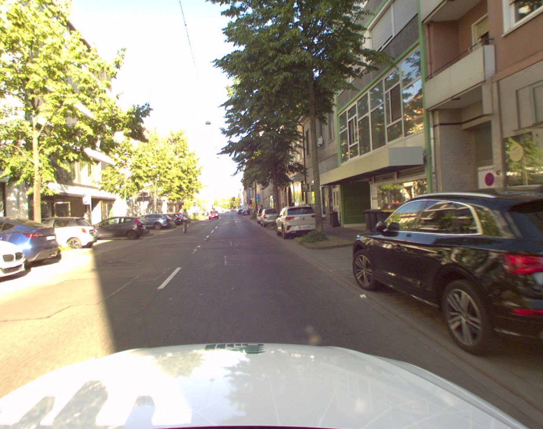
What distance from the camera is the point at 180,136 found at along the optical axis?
4538 centimetres

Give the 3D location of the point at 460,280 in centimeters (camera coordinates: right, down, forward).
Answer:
(191, 67, 403)

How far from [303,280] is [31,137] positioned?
12.5m

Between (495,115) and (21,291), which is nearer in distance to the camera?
(21,291)

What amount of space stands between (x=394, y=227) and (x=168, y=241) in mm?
13759

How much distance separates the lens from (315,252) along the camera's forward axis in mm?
11621

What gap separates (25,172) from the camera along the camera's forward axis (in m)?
13.3

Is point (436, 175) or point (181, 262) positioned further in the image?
point (436, 175)

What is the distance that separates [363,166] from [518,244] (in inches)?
452

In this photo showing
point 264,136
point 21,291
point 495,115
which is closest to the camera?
point 21,291

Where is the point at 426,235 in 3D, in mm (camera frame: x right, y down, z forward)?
(1856, 244, 4706)

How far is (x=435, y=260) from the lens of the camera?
4.41m

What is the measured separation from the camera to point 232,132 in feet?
84.4

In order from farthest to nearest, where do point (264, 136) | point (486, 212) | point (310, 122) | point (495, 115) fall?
1. point (264, 136)
2. point (310, 122)
3. point (495, 115)
4. point (486, 212)

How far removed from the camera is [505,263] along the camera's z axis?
3.54 m

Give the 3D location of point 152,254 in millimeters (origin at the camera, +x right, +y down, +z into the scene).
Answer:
(-4354, 1409, 12606)

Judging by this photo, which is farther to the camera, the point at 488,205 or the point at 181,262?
the point at 181,262

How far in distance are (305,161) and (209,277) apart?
25.3m

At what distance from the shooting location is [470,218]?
13.4 ft

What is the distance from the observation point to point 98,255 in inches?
511

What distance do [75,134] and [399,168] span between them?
13283 millimetres

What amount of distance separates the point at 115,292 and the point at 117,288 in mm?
447

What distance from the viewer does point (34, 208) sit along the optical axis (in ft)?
42.7
